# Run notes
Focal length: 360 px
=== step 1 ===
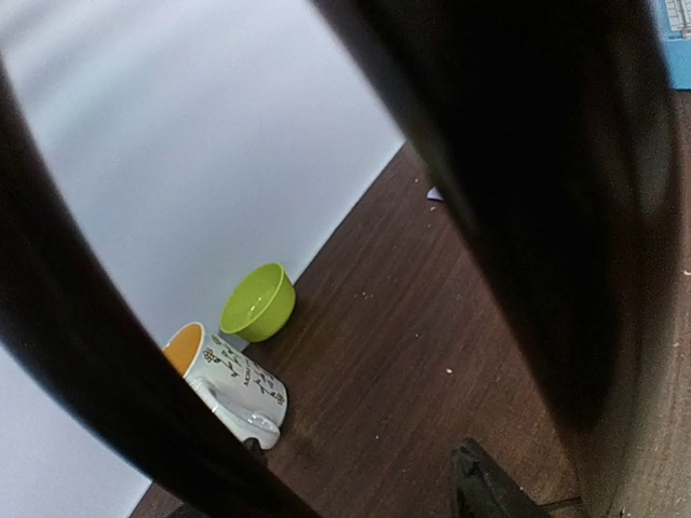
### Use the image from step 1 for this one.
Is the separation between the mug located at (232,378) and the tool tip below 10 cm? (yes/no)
no

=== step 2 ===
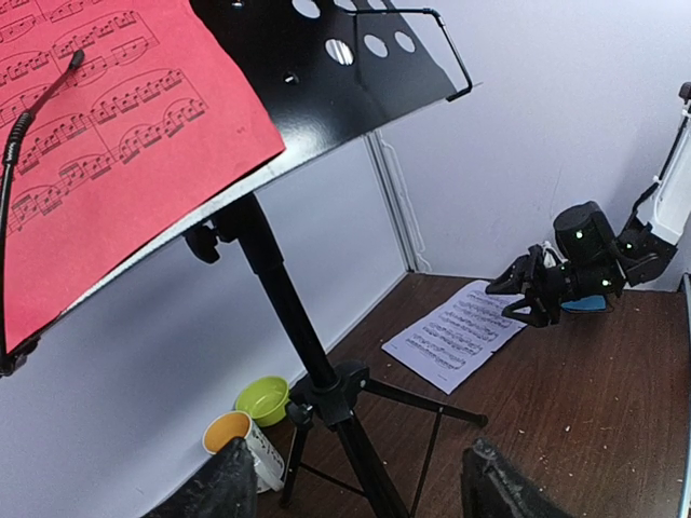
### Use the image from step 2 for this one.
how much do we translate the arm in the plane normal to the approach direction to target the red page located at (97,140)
left by 10.4 cm / up by 8.6 cm

